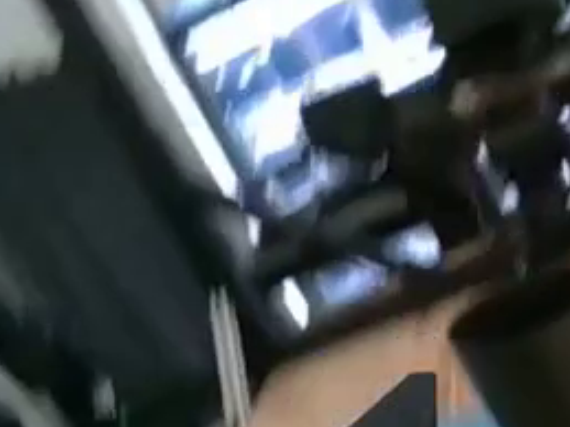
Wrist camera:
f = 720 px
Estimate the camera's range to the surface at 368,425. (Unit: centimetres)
8.1cm.
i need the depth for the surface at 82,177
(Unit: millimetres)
3412mm.
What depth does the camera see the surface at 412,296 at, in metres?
0.797m.
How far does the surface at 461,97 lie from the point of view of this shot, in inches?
11.5in.
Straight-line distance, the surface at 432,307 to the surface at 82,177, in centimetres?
283.8cm.
